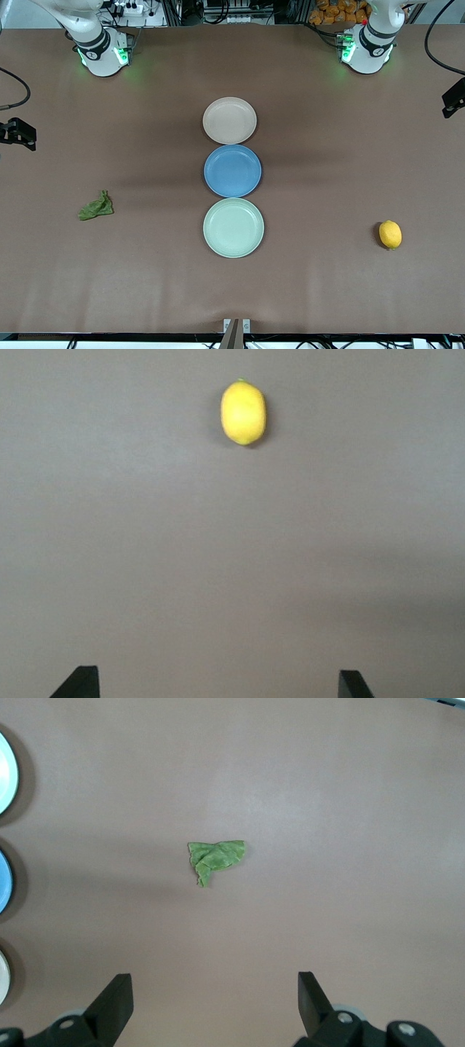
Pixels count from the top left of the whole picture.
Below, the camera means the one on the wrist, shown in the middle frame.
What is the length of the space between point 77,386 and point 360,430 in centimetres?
43.1

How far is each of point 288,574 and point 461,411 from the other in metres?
0.352

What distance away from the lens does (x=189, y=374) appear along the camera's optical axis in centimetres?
61.1

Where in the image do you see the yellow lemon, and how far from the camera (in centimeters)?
[244, 413], 55.6 centimeters

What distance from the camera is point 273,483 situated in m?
0.616

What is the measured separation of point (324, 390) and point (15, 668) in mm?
663

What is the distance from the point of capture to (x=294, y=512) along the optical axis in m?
0.618

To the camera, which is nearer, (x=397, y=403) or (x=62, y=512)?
(x=397, y=403)

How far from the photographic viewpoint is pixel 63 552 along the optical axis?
2.123 feet

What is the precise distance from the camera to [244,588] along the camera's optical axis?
633mm

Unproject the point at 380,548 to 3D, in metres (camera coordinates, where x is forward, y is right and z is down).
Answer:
(0.613, 0.227, 0.039)

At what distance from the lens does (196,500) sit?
626 millimetres

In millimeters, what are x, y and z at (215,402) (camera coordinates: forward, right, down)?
(612, -25, -181)

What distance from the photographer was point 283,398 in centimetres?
60.5

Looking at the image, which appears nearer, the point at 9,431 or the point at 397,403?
the point at 397,403

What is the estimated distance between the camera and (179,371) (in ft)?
2.006

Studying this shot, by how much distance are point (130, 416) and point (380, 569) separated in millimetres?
447
